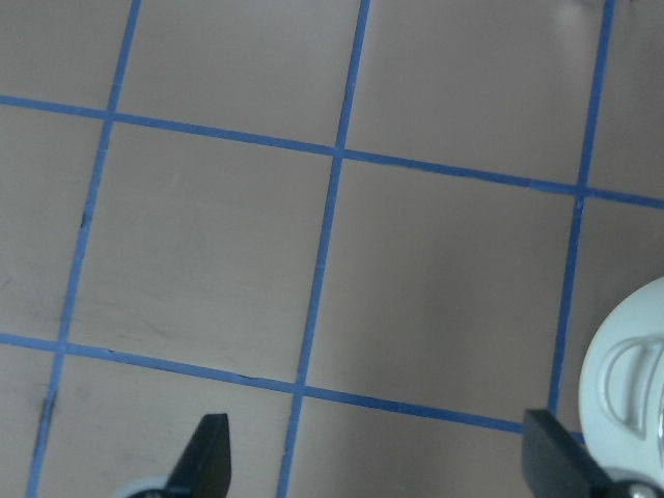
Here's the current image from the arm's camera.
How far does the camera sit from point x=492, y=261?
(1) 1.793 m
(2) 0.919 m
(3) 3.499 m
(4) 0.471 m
(4)

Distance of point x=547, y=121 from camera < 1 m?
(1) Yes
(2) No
(1)

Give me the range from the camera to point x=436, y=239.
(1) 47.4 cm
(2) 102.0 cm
(1)

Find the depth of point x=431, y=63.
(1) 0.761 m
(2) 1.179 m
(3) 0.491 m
(3)

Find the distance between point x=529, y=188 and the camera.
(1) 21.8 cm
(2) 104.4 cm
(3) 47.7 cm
(3)

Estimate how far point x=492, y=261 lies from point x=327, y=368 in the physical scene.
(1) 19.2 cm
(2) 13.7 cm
(1)

